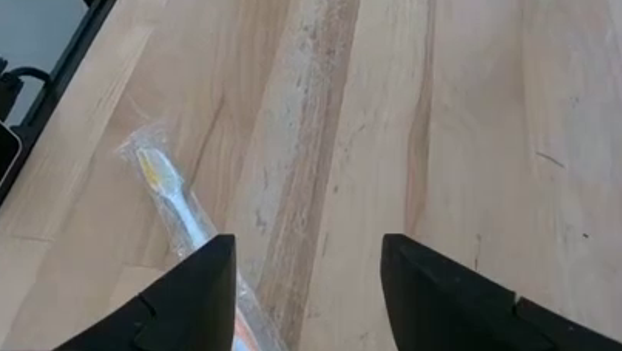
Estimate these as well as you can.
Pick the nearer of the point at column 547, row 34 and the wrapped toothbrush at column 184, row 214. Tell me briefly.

Should be the wrapped toothbrush at column 184, row 214.

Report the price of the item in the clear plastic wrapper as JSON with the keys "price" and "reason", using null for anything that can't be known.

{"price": null, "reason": "The photo doesn't show what the item cost."}

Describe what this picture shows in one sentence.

A toothbrush in a clear plastic wrapper lies on a worn wooden surface, with two black gripper fingers in the foreground.

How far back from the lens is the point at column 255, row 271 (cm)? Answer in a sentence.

That's 23.0 centimetres.

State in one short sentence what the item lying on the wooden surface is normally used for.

It is normally used for brushing teeth.

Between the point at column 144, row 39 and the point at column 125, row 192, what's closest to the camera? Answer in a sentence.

The point at column 125, row 192 is closer.

